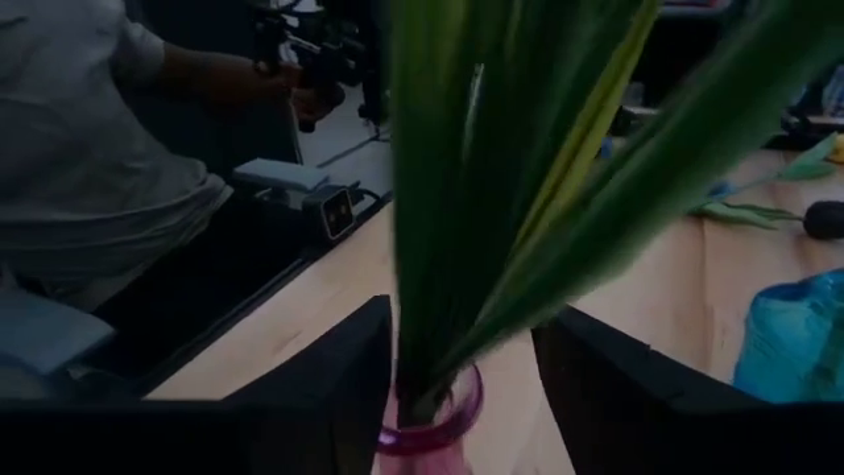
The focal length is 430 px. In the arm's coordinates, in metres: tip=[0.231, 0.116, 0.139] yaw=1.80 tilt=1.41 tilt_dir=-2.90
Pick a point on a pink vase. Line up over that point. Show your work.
Pink vase: pixel (420, 450)
Spot straight below the gripper: (468, 312)
Gap right in the image ≈ -0.014 m
Gap up in the image ≈ -0.024 m
Image right, in the arm's axes = (cos(yaw), sin(yaw)) = (cos(1.80), sin(1.80)) = (-0.227, 0.974)
Image up, in the arm's axes = (-sin(yaw), cos(yaw)) = (-0.974, -0.227)
Move = gap right · image right + gap up · image up = -0.014 · (-0.227, 0.974) + (-0.024) · (-0.974, -0.227) = (0.027, -0.008) m
Goal = tip + move = (0.231, 0.116) + (0.027, -0.008) = (0.258, 0.108) m
Distance to move = √(0.027² + (-0.008)²) = 0.028 m
Lined up before the move (within 0.02 m)? 0.028 ≥ 0.02, so no
